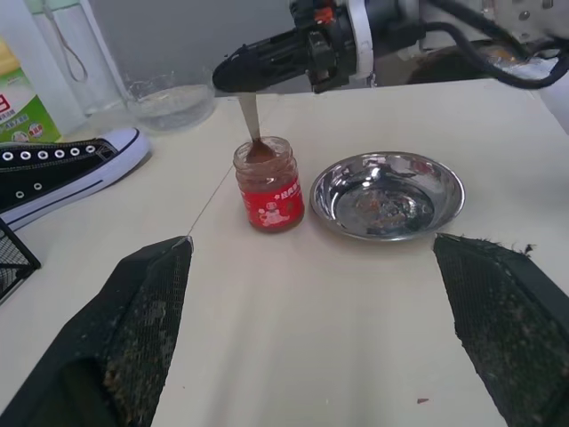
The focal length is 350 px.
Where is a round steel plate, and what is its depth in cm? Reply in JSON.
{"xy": [391, 193], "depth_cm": 35.5}
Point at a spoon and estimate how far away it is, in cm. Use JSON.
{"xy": [252, 124], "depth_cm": 30.2}
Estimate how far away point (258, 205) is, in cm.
32.3
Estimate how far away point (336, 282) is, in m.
0.29
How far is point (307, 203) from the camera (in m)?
0.37
